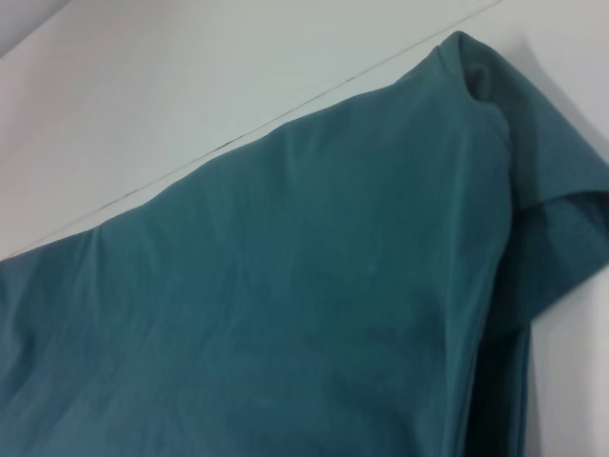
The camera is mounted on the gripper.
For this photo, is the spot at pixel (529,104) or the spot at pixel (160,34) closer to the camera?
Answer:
The spot at pixel (529,104).
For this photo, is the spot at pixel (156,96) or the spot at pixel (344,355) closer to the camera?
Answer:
The spot at pixel (344,355).
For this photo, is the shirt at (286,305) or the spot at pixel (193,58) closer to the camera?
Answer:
The shirt at (286,305).
